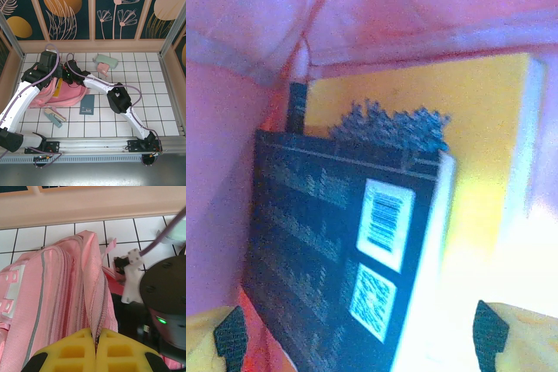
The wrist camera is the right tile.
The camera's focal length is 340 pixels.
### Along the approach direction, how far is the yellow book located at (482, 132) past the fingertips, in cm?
4.6 cm.

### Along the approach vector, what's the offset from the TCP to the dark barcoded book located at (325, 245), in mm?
79 mm.

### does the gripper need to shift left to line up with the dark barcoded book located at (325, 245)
Yes.

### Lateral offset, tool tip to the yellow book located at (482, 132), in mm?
Right by 42 mm.

